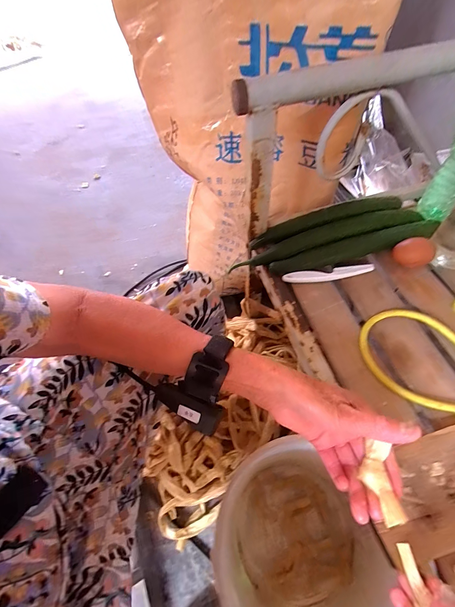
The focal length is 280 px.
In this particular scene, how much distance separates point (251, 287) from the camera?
60.2 cm

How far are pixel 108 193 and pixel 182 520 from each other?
1059 mm

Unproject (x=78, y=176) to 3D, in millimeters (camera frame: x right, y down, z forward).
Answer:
(-586, -496, 1117)

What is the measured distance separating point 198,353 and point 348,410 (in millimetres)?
139

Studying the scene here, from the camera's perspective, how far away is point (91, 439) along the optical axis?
32.4cm

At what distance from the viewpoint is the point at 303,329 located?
391mm

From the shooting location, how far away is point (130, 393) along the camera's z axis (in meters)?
0.336

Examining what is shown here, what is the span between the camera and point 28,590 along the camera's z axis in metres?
0.223

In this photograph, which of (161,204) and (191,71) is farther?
(161,204)

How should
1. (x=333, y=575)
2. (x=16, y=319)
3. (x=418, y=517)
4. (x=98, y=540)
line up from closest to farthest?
(x=16, y=319) → (x=418, y=517) → (x=98, y=540) → (x=333, y=575)

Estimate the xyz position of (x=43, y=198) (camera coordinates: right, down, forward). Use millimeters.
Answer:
(-735, -420, 1137)

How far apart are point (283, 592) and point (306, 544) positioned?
0.081m

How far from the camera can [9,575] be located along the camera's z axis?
8.64 inches

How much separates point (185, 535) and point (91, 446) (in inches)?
14.15

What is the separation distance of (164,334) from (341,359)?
9.05 inches

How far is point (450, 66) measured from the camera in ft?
1.098

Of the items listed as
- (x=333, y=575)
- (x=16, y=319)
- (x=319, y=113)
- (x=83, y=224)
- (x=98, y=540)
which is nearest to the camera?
(x=16, y=319)

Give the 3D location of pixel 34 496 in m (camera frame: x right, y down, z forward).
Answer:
(-0.167, 0.167, 0.246)

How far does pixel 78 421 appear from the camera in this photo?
12.42 inches

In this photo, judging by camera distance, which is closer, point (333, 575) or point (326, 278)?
point (326, 278)

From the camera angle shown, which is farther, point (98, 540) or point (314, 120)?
point (314, 120)

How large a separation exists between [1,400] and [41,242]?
38.39 inches

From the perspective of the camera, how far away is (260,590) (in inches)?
19.74
